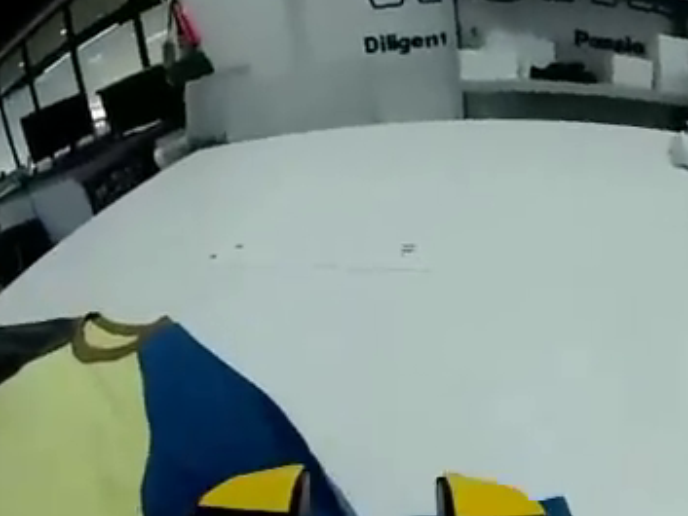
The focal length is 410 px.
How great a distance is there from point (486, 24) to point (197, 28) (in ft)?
5.904

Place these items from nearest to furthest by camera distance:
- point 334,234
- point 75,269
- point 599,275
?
point 599,275
point 334,234
point 75,269

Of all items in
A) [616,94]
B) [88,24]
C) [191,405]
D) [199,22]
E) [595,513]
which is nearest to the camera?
[595,513]

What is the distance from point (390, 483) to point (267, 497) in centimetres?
13.8

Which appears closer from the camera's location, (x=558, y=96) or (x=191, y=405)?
(x=191, y=405)

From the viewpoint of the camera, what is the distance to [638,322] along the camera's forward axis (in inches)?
10.14

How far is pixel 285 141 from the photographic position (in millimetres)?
959

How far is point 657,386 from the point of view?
204mm

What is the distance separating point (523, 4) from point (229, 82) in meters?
1.798

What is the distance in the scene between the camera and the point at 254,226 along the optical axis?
0.532 m

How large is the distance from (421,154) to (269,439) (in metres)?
0.562

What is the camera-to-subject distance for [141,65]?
10.736 feet

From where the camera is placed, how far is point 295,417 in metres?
0.251

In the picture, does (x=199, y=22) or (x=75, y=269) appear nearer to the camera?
(x=75, y=269)

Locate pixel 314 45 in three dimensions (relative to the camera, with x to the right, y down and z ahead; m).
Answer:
(-0.200, -1.383, 2.420)

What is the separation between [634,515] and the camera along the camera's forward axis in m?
0.141

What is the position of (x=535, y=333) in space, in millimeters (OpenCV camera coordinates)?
(139, 54, 274)

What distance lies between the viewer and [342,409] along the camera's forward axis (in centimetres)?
25.1

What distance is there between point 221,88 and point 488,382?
2366 millimetres

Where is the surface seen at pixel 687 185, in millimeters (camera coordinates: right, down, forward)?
(504, -119, 448)

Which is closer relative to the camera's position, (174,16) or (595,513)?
(595,513)

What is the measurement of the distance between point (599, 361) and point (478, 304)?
109mm

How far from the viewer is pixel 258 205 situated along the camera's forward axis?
596 mm
